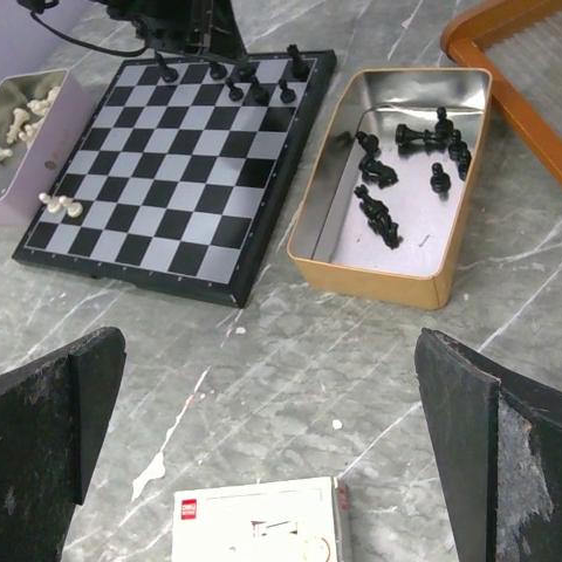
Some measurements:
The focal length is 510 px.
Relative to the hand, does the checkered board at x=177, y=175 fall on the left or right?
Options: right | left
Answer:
left
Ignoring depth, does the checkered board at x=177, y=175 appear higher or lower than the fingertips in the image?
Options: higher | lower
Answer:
higher
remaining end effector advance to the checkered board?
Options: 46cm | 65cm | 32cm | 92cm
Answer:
32cm
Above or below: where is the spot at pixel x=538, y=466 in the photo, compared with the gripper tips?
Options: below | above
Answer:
below
